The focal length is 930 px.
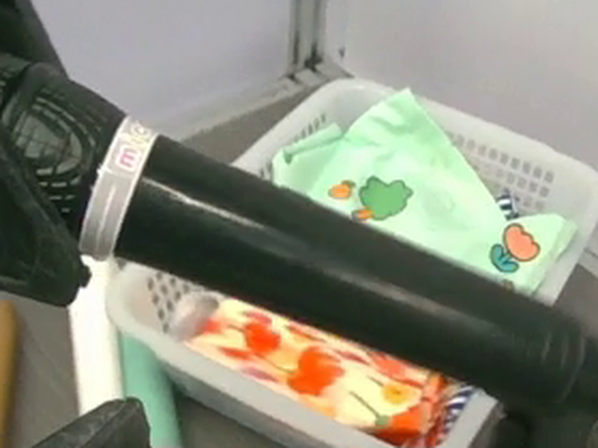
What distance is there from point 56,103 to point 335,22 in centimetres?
83.1

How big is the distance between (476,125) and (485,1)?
135 mm

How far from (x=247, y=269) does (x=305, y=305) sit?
18 millimetres

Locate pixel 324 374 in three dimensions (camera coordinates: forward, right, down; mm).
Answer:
(622, 19, 102)

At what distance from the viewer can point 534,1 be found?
80.8cm

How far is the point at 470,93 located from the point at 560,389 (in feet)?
2.292

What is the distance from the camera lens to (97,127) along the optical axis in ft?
0.806

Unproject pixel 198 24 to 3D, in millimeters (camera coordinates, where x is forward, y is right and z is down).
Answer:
(985, -99, -202)

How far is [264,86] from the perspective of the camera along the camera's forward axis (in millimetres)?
1038

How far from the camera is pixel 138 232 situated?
24.0cm

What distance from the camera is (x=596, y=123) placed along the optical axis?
80.0 cm

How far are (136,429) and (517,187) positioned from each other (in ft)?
2.204

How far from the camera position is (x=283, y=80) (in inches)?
41.27

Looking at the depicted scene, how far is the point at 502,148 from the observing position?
0.784 metres

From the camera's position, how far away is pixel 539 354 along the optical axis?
0.818ft

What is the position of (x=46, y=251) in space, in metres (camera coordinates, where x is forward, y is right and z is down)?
(0.230, -0.060, 0.007)

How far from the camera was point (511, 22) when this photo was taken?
0.838 m

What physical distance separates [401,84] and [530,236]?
0.322 meters
